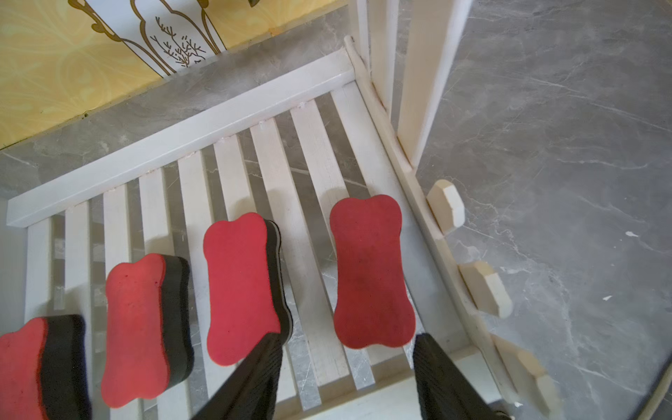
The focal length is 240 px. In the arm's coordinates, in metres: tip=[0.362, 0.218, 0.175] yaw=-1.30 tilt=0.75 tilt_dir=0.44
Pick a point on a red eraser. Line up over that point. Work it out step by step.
Red eraser: pixel (374, 317)
Spot straight below the gripper: (350, 336)
Error right in the picture ≈ 0.012 m
Error up in the picture ≈ 0.008 m
Picture right, in the arm's axes = (cos(yaw), sin(yaw)) = (cos(-1.30), sin(-1.30)) = (0.267, -0.964)
Picture up, in the arm's axes = (-sin(yaw), cos(yaw)) = (0.964, 0.267)
Move = error right × picture right + error up × picture up = 0.012 × (0.267, -0.964) + 0.008 × (0.964, 0.267) = (0.011, -0.009) m
Goal = tip + move = (0.362, 0.218) + (0.011, -0.009) = (0.373, 0.209) m
Distance to move = √(0.011² + (-0.009)²) = 0.014 m
Lined up before the move (within 0.02 m)? 0.014 < 0.02, so yes
